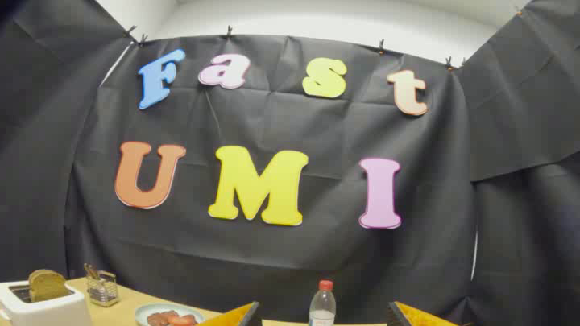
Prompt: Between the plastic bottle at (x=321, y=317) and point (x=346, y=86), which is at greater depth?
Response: Point (x=346, y=86).

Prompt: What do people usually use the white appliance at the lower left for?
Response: Toasting bread

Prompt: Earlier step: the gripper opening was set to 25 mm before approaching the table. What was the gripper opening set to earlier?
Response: 25 mm

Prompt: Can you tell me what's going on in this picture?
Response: A table with a toaster, a plate of food and a bottle stands in front of a dark backdrop decorated with colourful letters, with the gripper's tips showing at the bottom.

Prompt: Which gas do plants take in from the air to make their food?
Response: Carbon dioxide

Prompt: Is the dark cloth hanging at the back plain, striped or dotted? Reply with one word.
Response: Plain

